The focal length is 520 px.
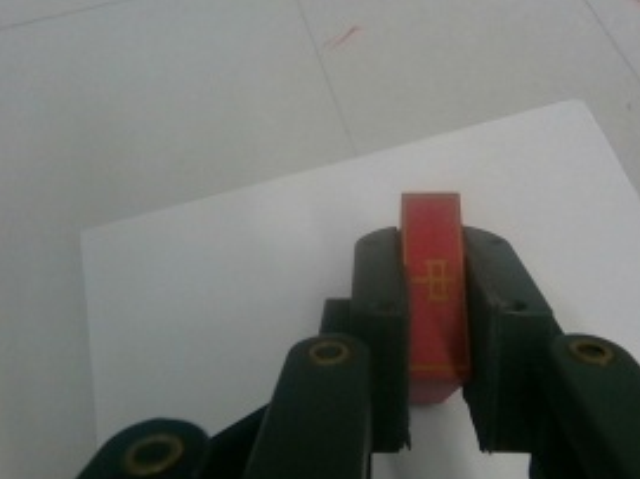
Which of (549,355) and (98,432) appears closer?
(549,355)

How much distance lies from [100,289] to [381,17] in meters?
0.119

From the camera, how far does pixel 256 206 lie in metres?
0.144

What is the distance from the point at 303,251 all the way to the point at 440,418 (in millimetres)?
54

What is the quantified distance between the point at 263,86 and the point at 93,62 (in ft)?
0.183

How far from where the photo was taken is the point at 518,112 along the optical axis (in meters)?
0.148

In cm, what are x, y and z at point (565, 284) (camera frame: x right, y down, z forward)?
(6.2, 1.1, 12.3)

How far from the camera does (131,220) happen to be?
0.481 ft

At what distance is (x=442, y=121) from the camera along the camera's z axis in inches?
5.88

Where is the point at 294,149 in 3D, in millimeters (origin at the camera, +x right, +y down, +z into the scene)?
(-7, -26, 151)

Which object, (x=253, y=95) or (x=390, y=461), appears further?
(x=253, y=95)

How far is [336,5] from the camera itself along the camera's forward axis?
17.2 cm

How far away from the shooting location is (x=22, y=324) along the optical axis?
0.454 ft

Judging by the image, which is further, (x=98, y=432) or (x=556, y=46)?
(x=556, y=46)

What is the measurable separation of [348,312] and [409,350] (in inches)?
0.46

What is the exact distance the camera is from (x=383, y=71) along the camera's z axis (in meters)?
0.159

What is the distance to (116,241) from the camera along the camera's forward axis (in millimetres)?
144
